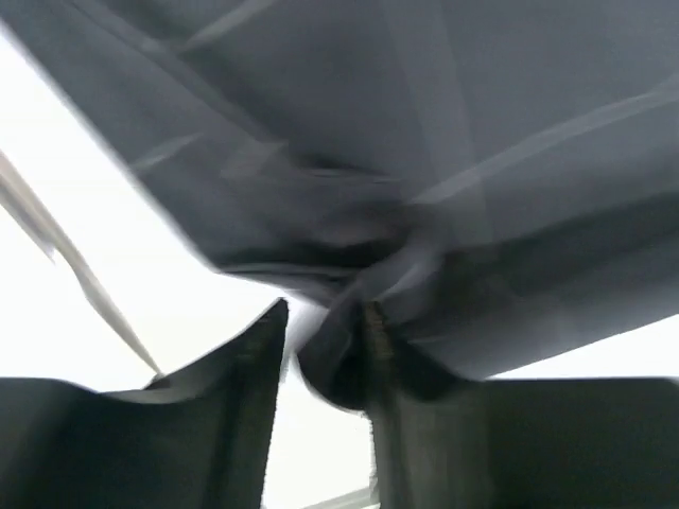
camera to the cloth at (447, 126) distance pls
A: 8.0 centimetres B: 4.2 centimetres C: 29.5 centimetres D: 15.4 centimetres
D
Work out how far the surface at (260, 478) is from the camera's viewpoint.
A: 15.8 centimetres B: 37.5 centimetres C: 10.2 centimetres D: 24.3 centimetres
C
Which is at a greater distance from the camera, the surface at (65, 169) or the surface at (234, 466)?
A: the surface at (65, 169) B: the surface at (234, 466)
A
